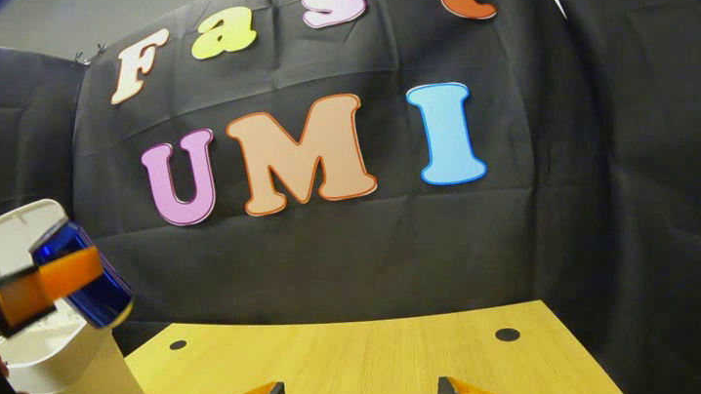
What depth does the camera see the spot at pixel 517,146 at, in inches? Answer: Maybe 28.5 inches.
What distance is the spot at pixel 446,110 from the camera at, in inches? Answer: Roughly 29.7 inches from the viewpoint.
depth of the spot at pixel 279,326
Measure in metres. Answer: I'd estimate 0.738 metres.
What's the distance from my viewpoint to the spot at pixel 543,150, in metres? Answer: Around 0.713 metres.
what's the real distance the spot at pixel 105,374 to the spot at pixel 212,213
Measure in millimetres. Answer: Around 647 millimetres.
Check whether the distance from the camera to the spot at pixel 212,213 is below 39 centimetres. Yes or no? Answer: no
